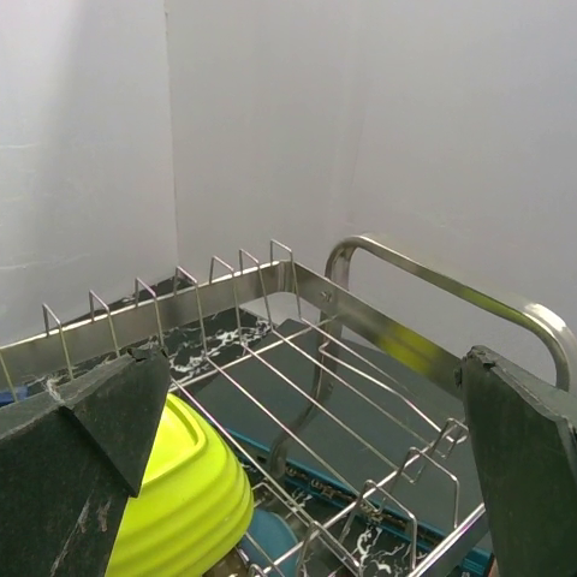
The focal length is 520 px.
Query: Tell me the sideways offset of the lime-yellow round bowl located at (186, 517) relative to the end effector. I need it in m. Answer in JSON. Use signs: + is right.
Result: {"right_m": -0.056}
